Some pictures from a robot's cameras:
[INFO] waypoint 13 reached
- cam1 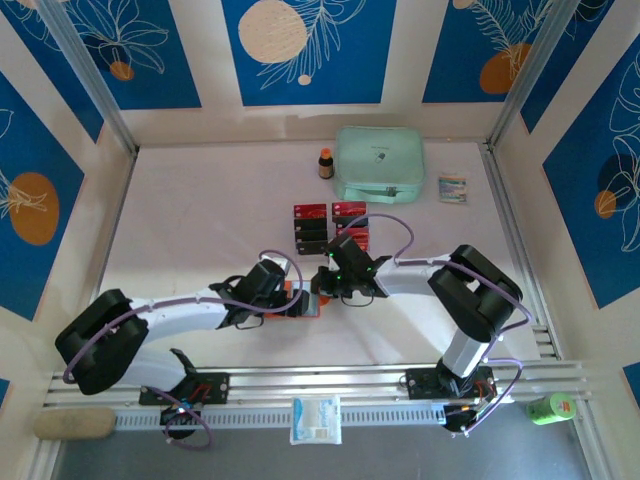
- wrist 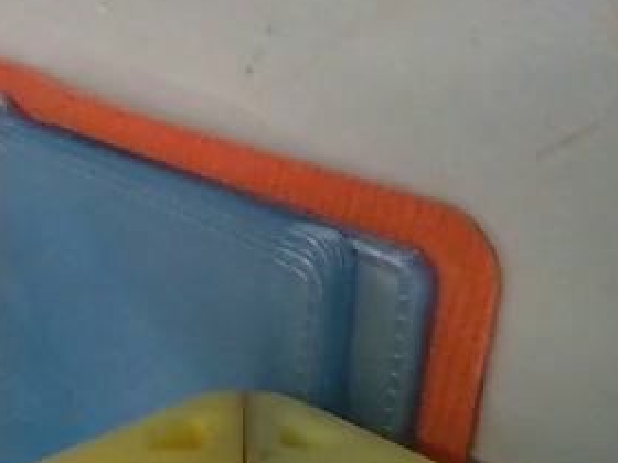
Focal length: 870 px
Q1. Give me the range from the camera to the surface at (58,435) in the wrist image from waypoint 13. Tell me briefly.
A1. I'd say 12.0 cm.

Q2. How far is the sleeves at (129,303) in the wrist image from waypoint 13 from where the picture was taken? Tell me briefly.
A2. 10.5 cm from the camera.

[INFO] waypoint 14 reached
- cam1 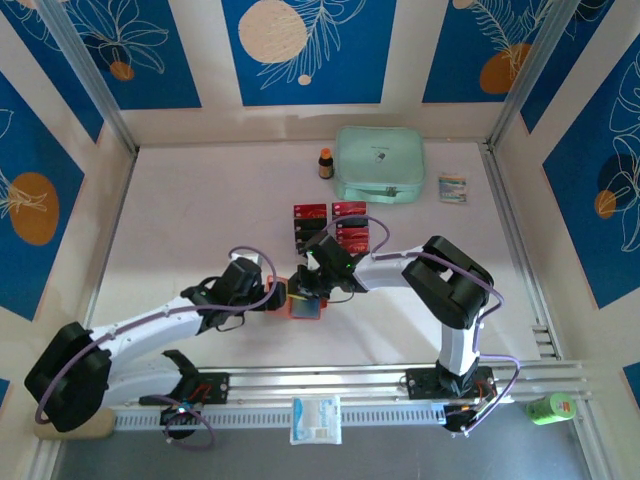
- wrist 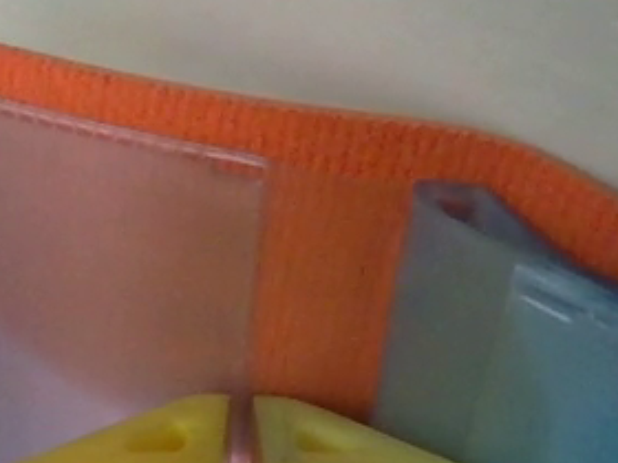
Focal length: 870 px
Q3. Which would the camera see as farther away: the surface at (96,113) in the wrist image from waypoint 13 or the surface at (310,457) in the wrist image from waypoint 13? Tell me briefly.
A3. Probably the surface at (96,113) in the wrist image from waypoint 13.

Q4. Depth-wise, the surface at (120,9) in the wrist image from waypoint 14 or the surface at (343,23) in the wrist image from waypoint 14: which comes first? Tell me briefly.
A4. It's the surface at (343,23) in the wrist image from waypoint 14.

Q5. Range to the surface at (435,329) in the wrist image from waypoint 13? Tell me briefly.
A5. I'd say 8.9 cm.

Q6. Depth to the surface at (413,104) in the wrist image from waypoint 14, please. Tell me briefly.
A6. Estimated at 8.1 cm.

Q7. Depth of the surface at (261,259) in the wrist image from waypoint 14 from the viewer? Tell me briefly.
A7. The surface at (261,259) in the wrist image from waypoint 14 sits about 8.5 cm away.

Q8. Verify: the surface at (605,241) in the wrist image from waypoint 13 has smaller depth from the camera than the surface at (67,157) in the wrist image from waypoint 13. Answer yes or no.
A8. Yes

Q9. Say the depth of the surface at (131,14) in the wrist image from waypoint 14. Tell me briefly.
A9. The surface at (131,14) in the wrist image from waypoint 14 sits about 10.6 cm away.

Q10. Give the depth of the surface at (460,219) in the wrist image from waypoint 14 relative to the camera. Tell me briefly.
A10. Maybe 7.2 cm.

